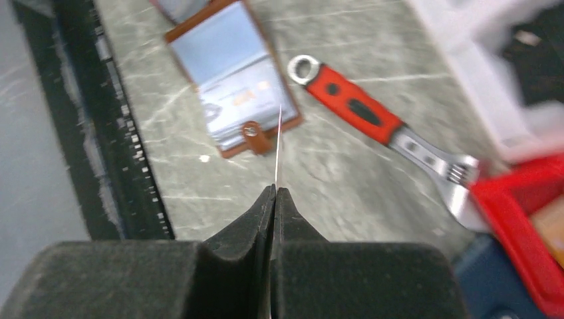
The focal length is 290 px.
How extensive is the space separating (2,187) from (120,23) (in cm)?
29.7

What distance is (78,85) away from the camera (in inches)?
15.34

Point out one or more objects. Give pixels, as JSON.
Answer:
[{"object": "thin card", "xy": [279, 143]}]

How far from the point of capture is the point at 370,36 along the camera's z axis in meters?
0.300

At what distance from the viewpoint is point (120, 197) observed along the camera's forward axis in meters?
0.371

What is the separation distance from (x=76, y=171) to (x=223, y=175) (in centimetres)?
21.4

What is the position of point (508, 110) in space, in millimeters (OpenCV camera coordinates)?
(180, -39, 232)

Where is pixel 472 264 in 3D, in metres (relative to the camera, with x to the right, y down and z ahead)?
(0.166, 0.095, 0.255)

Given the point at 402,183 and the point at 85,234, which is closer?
the point at 402,183

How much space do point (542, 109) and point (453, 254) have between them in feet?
0.509

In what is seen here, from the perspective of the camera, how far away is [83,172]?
0.381 m

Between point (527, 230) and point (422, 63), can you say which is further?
point (422, 63)

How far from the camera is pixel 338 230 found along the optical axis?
30.5 centimetres

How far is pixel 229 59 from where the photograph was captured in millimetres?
320

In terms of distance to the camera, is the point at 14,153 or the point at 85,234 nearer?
the point at 85,234

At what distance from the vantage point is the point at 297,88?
0.318 meters

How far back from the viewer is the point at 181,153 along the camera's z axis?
1.153 ft

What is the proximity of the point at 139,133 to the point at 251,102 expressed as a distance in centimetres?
16.2
